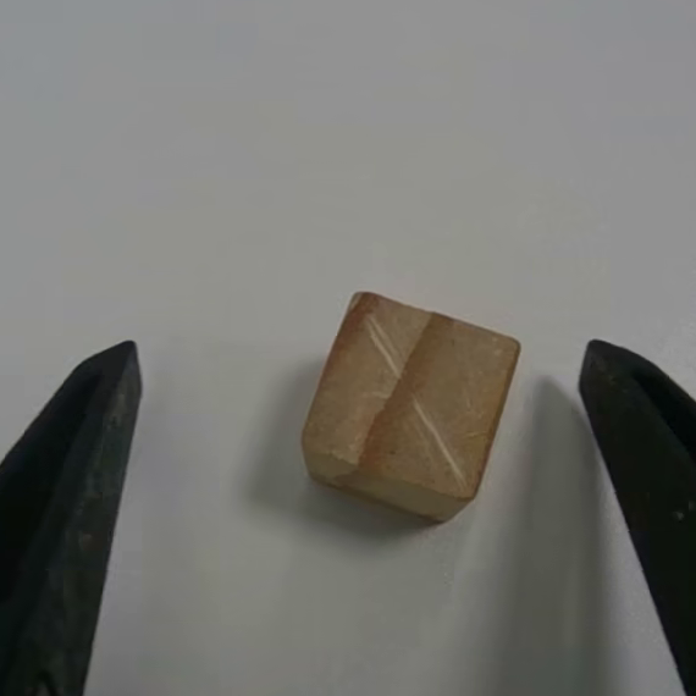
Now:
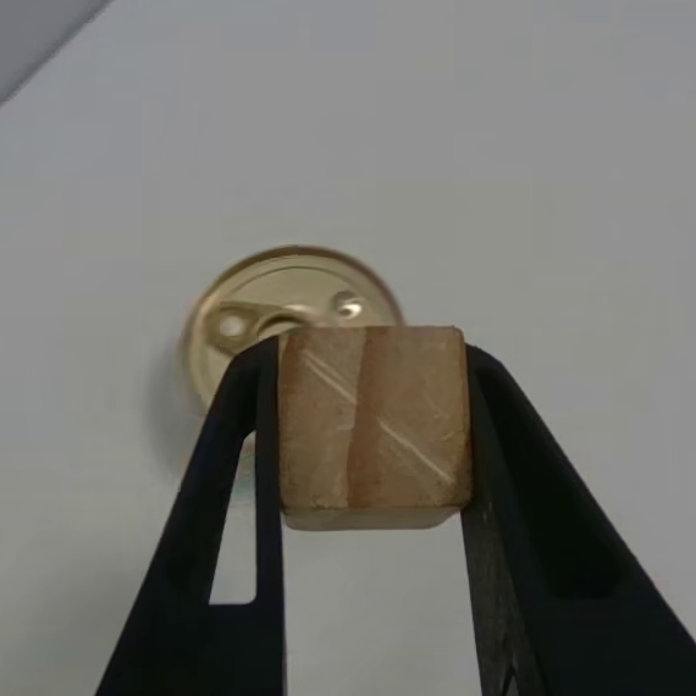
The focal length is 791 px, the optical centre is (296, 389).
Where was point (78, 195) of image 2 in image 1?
out of view
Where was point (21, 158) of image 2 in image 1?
out of view
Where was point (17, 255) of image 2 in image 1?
out of view
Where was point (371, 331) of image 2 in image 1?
moved
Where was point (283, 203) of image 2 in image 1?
out of view
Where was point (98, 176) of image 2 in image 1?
out of view
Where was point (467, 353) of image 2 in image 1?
on the gripper
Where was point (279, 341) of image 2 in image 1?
on the gripper
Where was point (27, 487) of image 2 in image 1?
out of view
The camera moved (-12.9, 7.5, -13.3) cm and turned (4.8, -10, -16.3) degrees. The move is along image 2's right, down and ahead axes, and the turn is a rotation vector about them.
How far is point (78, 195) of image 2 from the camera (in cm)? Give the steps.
Same point in image 1: out of view, so can't triangulate
Estimated depth ≈ 31.6 cm
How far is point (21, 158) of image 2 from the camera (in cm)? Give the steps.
Same point in image 1: out of view, so can't triangulate
Estimated depth ≈ 32.8 cm
